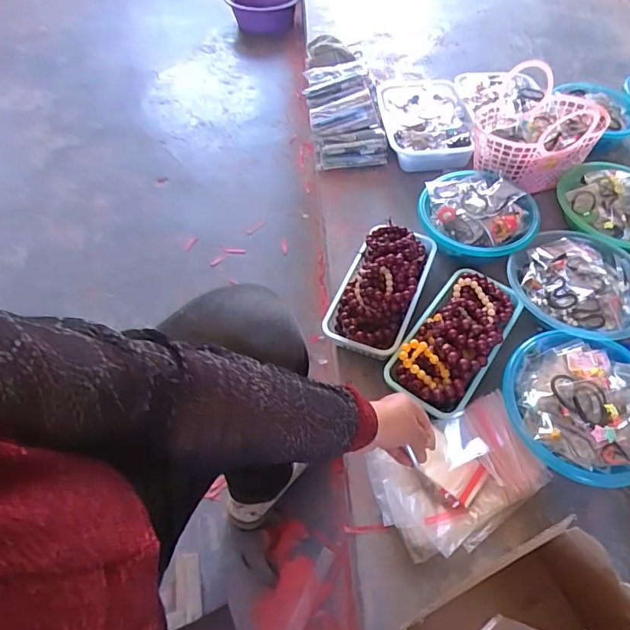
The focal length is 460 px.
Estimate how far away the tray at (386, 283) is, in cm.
77.1
